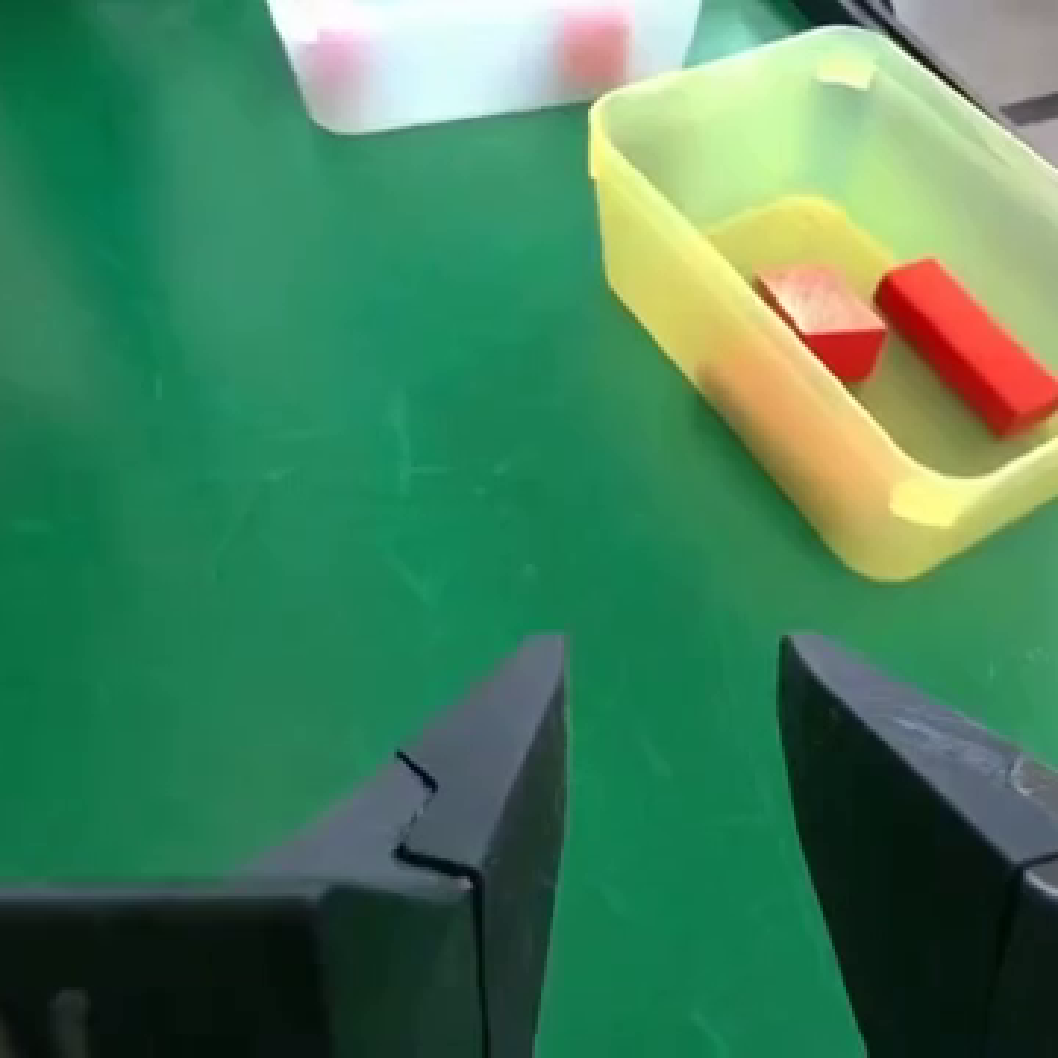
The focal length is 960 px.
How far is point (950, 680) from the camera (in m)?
0.281
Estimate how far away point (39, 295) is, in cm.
34.6
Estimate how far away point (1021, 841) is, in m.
0.061
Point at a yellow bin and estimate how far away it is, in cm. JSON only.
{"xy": [792, 157], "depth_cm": 37.9}
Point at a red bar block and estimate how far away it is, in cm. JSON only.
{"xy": [959, 339], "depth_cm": 33.3}
